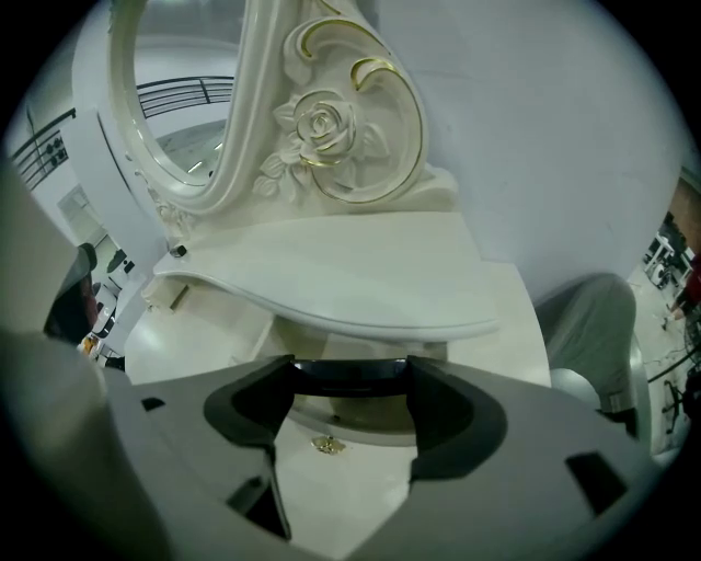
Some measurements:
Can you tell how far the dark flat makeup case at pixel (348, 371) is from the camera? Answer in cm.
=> The dark flat makeup case at pixel (348, 371) sits about 7.5 cm away.
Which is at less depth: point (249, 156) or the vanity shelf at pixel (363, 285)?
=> The closer one is the vanity shelf at pixel (363, 285).
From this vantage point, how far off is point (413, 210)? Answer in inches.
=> It's 6.4 in away.
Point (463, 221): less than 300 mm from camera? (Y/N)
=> Y
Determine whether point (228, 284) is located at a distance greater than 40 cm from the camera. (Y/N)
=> N
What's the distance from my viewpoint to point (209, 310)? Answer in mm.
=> Point (209, 310) sits about 249 mm away.
